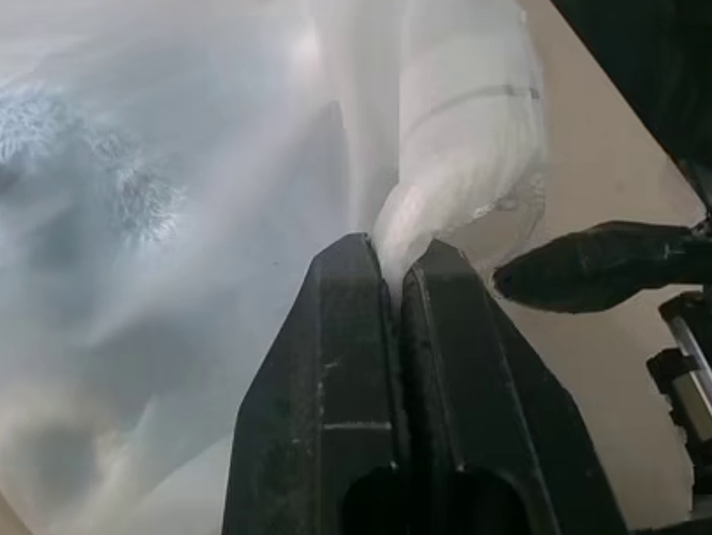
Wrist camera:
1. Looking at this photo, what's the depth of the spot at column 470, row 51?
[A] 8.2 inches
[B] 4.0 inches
B
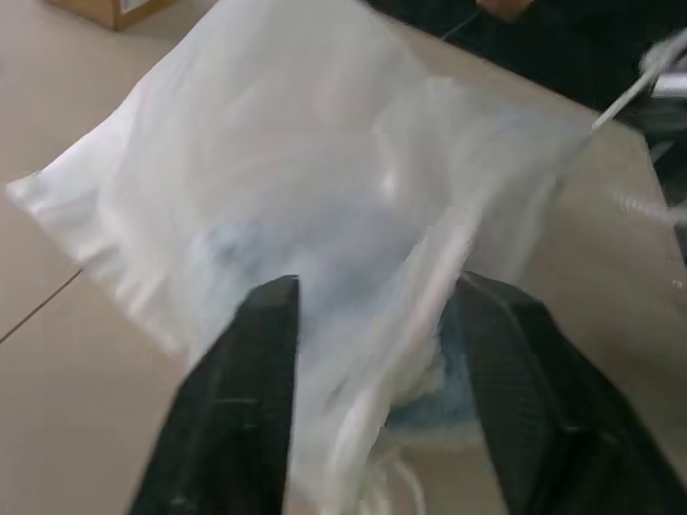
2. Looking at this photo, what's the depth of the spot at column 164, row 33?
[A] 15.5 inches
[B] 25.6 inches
A
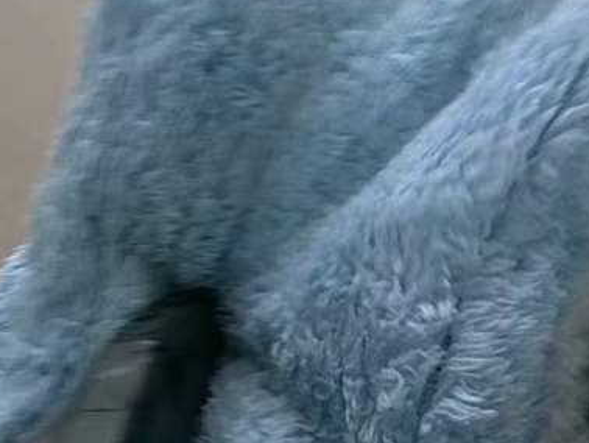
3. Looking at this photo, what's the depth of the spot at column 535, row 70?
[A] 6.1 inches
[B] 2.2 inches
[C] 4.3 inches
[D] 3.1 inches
D
